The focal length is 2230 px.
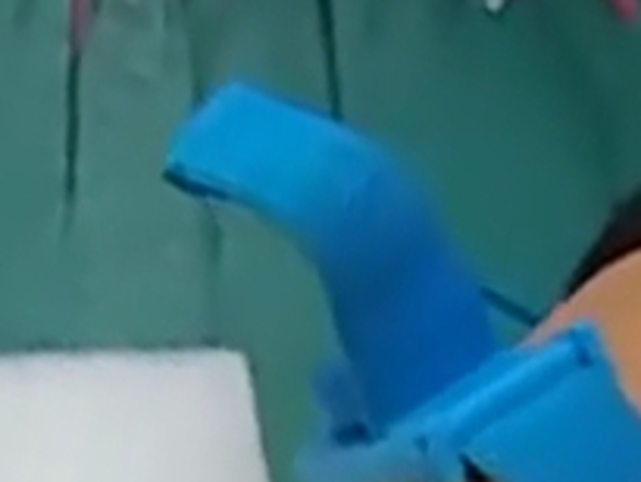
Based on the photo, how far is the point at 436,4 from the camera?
18.64 inches

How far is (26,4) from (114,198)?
0.228ft

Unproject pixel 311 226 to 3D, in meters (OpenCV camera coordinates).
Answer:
(-0.001, -0.001, 0.214)

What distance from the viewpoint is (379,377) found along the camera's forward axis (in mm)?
222

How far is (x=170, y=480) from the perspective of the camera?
330mm

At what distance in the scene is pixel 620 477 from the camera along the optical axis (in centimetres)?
21.9

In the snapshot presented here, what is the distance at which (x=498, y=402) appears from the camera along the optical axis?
0.715ft

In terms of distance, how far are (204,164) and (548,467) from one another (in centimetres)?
4.4

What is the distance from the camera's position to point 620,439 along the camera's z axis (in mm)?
220

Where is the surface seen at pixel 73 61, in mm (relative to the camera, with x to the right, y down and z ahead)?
(-49, -36, 448)

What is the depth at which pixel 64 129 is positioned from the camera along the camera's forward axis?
0.43 metres

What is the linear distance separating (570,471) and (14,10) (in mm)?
271

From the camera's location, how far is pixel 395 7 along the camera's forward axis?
18.60 inches

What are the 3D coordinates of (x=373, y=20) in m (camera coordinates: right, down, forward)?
(0.011, -0.046, 0.470)

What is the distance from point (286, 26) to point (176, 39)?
0.03m

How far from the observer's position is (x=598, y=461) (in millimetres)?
219
